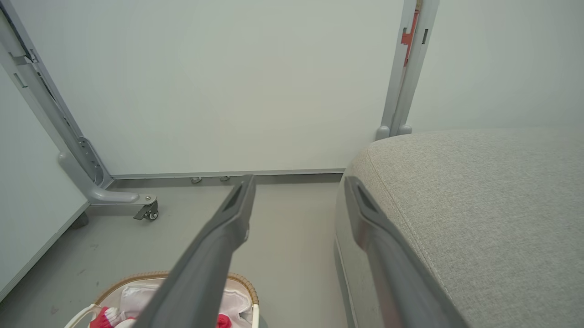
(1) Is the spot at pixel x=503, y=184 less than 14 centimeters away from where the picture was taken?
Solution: no
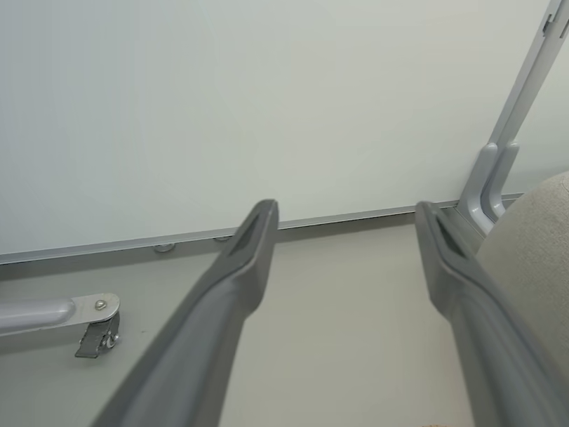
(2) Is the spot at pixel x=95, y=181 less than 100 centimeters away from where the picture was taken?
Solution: yes
